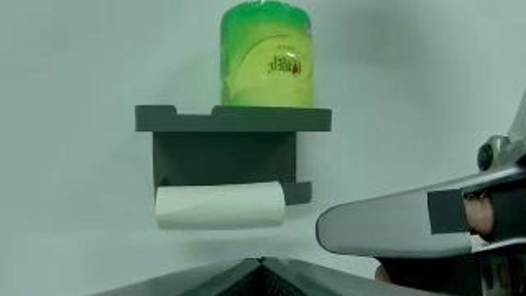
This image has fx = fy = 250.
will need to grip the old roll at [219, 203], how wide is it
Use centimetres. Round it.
About 3 cm.

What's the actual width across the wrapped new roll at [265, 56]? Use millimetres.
83 mm or so.

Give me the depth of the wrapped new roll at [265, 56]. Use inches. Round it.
I'd estimate 8 in.

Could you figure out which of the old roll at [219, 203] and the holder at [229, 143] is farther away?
It's the holder.

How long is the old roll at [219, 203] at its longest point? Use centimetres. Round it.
It's 10 cm long.

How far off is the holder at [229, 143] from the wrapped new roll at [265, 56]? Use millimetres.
The distance is about 119 mm.

